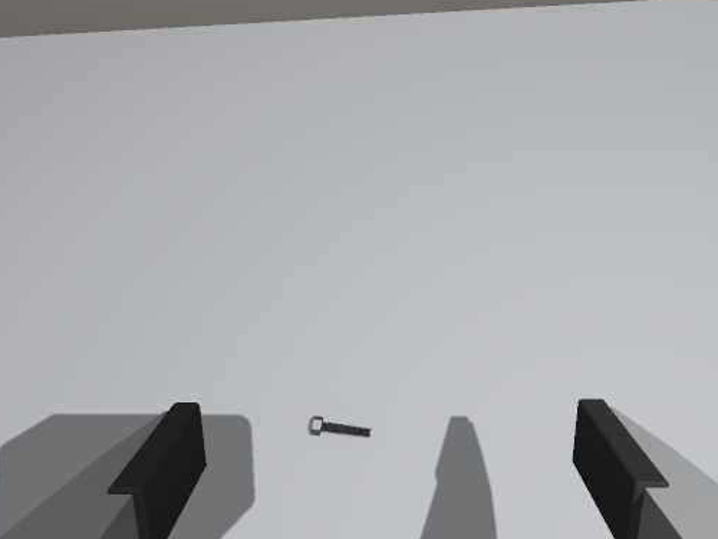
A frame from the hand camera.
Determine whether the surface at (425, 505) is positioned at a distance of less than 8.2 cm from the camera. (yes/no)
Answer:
no
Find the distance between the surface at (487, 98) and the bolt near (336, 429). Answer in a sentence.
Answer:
A string stretched from the surface at (487, 98) to the bolt near (336, 429) would measure 18.5 cm.
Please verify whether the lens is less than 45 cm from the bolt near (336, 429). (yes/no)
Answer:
yes
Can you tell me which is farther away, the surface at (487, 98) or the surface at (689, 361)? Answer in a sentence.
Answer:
Comparing the surface at (487, 98) with the surface at (689, 361), the object at greater depth is the surface at (487, 98).
